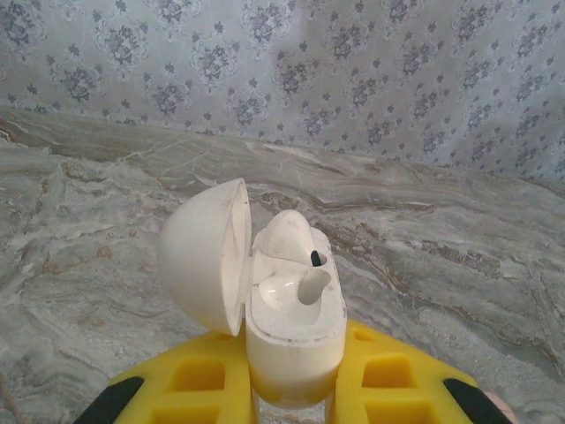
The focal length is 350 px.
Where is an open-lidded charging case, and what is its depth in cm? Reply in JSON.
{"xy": [279, 280], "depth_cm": 7.4}
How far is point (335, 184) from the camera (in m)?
0.518
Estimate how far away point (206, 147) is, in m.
0.498
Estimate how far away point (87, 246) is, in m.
0.335
